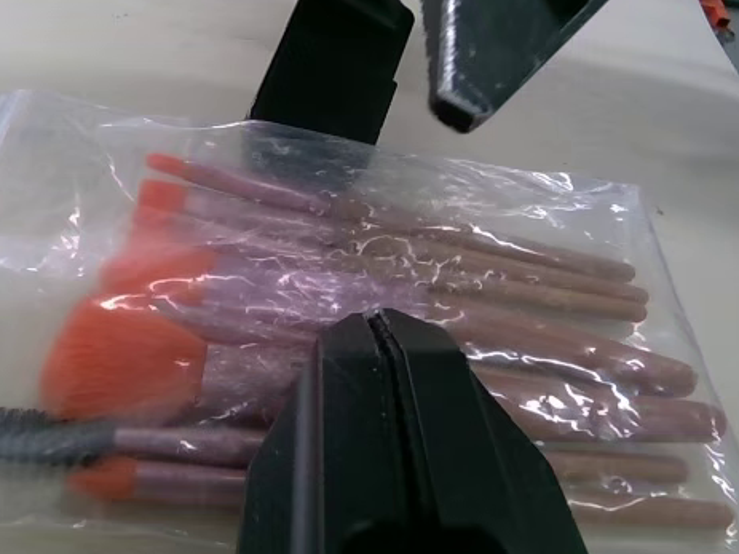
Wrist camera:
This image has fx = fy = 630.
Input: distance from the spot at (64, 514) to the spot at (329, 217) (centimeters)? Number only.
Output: 6.8
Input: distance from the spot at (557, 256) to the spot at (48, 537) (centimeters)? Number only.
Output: 10.3
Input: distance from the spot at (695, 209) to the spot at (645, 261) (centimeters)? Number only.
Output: 3.0
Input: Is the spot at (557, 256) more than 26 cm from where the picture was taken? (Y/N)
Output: N
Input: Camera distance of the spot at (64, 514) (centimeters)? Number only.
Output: 7.9
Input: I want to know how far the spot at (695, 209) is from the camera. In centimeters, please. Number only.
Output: 15.9
